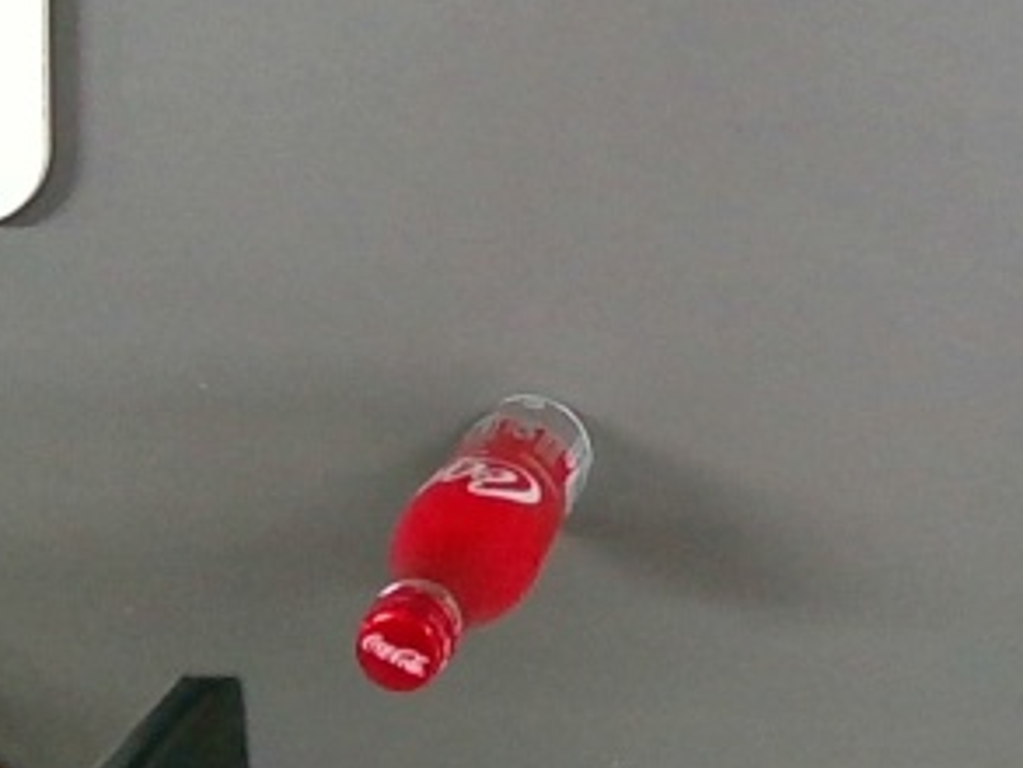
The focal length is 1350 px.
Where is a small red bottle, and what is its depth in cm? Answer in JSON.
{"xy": [473, 539], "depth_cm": 45.3}
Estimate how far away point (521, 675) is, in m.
0.605
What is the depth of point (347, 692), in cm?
61.2
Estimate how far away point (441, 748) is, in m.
0.614
